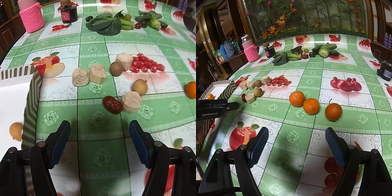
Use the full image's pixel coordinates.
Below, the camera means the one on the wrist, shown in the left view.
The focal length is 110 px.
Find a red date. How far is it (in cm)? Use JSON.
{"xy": [112, 105], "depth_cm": 13.8}
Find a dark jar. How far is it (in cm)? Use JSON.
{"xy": [69, 12], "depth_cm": 28.3}
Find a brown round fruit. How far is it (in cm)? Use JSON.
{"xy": [15, 131], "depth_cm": 10.7}
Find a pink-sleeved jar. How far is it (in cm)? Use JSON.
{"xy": [31, 11], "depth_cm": 23.2}
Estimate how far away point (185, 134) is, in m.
0.123
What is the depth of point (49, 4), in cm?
34.9
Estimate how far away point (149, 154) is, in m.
0.065
